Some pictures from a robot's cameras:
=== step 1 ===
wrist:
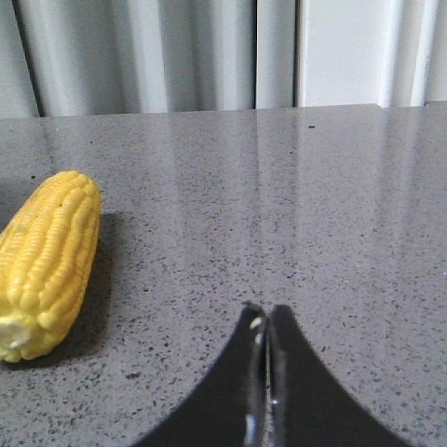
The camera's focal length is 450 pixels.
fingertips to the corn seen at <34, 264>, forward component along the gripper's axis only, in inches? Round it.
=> The approach-axis offset between the TCP and the corn seen at <34, 264> is 4 inches.
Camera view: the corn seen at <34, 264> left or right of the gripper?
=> The lateral correction needed for the corn seen at <34, 264> is to the left.
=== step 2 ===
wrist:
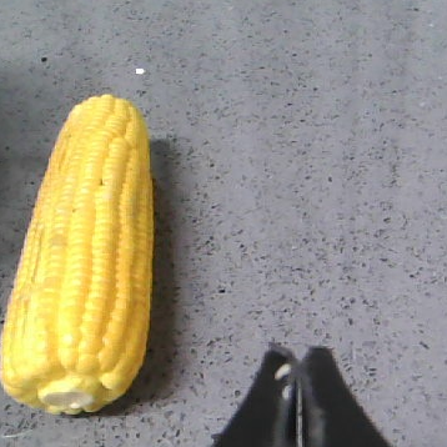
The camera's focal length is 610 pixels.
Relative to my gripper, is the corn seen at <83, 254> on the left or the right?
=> From the hand's current position, the corn seen at <83, 254> is to the left.
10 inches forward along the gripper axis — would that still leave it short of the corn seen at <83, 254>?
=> no
